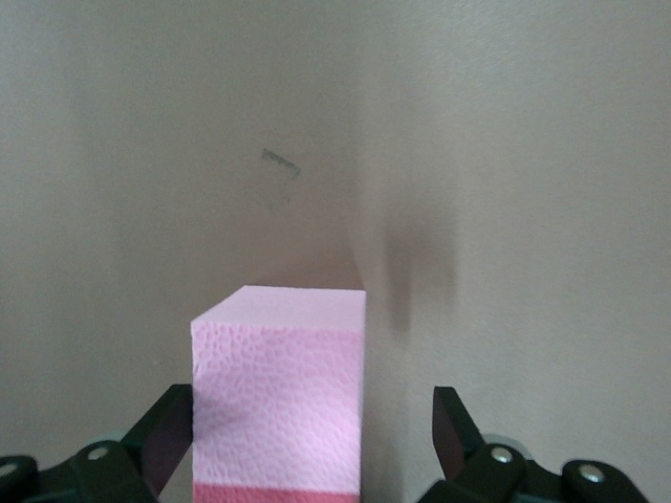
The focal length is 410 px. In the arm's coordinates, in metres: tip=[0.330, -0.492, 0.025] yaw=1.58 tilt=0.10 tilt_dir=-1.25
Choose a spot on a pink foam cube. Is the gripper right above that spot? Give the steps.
Pink foam cube: at (280, 398)
Where the gripper would land: (313, 409)
Error right in the picture ≈ -0.005 m
Error up in the picture ≈ 0.019 m
Picture right, in the arm's axes = (cos(yaw), sin(yaw)) = (cos(1.58), sin(1.58)) = (-0.009, 1.000)
Picture up, in the arm's axes = (-sin(yaw), cos(yaw)) = (-1.000, -0.009)
Move = error right × picture right + error up × picture up = -0.005 × (-0.009, 1.000) + 0.019 × (-1.000, -0.009) = (-0.019, -0.005) m
New position = tip + move = (0.330, -0.492) + (-0.019, -0.005) = (0.311, -0.497) m
Distance to move = √((-0.019)² + (-0.005)²) = 0.01965 m
Lined up (within 0.02 m)? 0.01965 < 0.02, so yes
